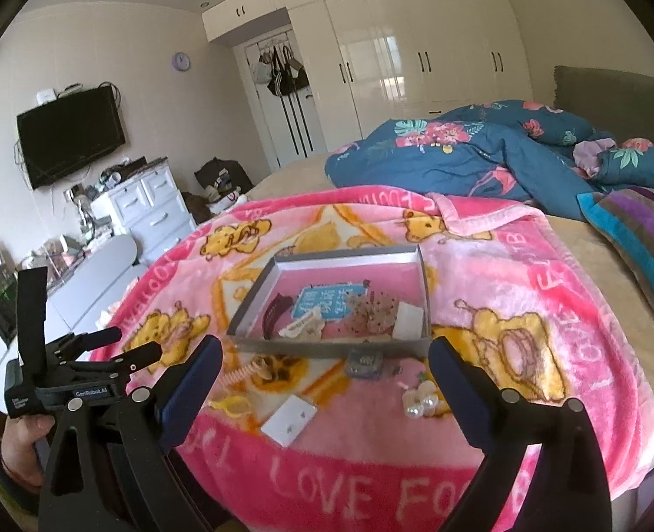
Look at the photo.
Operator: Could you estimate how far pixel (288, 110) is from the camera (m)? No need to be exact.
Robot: 3.00
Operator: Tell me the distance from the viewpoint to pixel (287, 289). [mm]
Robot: 517
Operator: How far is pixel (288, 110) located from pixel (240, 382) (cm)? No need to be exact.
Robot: 345
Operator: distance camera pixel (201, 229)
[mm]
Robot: 789
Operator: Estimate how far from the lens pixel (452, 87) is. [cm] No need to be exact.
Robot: 197
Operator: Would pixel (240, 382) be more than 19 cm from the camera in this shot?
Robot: Yep.
